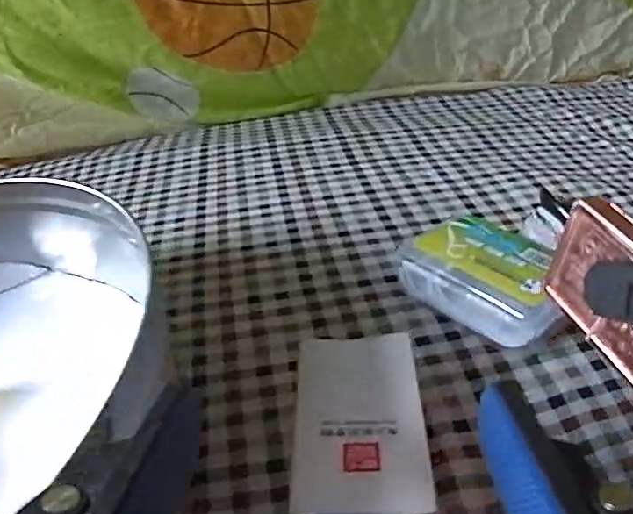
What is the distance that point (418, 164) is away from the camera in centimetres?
38.2

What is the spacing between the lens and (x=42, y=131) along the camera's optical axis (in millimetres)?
439

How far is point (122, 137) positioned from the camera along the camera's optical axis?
46.8cm

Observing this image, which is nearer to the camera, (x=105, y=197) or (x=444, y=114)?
(x=105, y=197)

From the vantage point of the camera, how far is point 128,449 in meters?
0.09

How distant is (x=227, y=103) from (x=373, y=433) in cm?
38.1

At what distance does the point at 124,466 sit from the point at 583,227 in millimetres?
159

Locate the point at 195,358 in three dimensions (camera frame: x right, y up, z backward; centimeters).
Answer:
(-5.3, -4.4, -23.0)

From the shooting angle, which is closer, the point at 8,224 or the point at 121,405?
the point at 121,405

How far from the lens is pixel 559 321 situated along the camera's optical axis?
0.748 ft

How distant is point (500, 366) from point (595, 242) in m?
0.07

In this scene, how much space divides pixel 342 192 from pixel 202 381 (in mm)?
178

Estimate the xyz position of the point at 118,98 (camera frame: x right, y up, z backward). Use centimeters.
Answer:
(-17.7, 14.0, -44.2)

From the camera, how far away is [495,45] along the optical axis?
1.601ft

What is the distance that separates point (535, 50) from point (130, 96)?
404 mm

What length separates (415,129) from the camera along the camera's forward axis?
43.7 cm

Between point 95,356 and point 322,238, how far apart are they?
143mm

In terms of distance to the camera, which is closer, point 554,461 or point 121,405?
point 554,461

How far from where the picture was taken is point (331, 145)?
0.42 meters

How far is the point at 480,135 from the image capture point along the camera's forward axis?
0.42 meters

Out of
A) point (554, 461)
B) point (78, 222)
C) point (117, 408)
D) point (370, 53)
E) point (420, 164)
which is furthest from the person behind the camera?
point (370, 53)

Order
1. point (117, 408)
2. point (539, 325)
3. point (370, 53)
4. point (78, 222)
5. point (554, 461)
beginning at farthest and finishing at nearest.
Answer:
point (370, 53) > point (78, 222) > point (539, 325) > point (117, 408) > point (554, 461)

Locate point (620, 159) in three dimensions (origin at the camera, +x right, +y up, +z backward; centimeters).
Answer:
(24.1, 7.8, -37.5)
